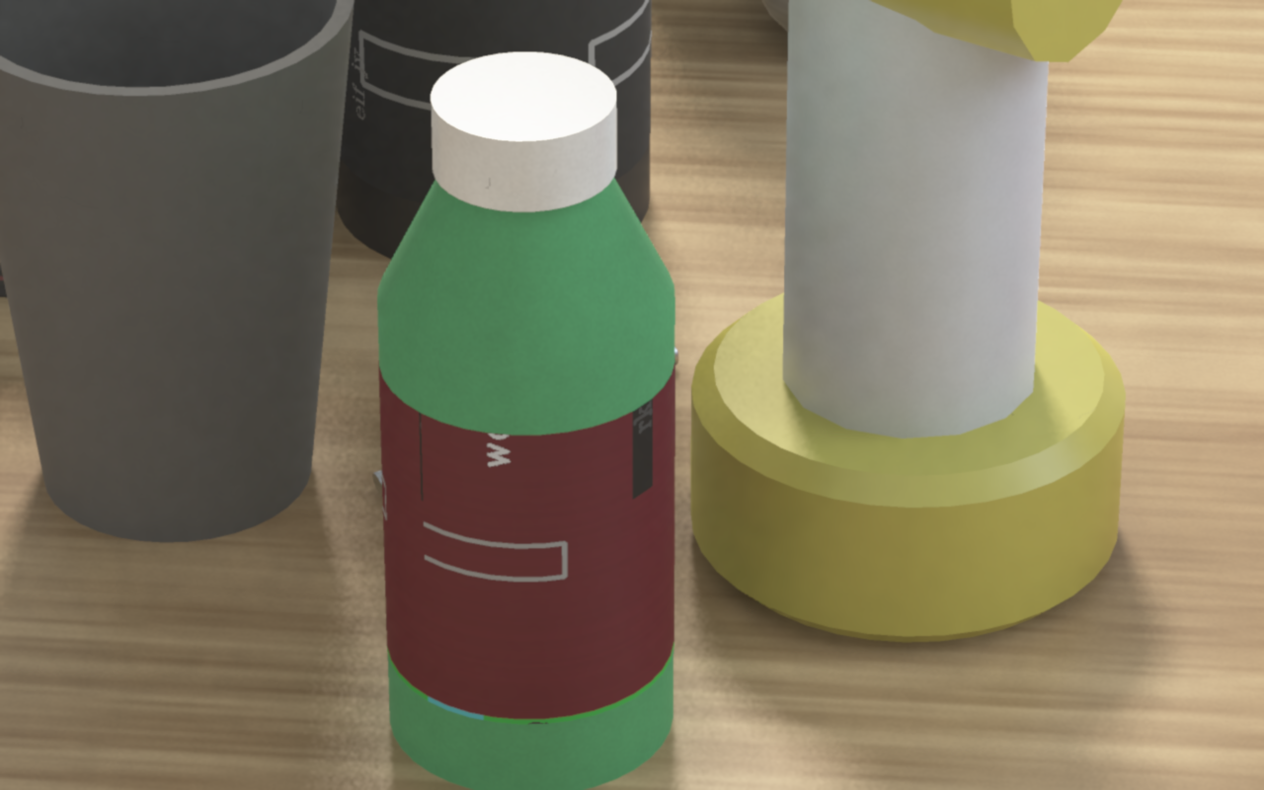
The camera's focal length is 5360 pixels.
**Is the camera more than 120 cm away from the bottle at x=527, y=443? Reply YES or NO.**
NO

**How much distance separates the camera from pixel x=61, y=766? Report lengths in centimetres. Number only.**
91.7

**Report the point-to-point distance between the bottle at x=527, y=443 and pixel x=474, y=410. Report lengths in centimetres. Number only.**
1.0

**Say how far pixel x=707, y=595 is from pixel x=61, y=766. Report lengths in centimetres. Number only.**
12.3

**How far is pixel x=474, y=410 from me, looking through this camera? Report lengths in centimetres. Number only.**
87.1

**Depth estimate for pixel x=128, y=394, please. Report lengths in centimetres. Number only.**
95.6

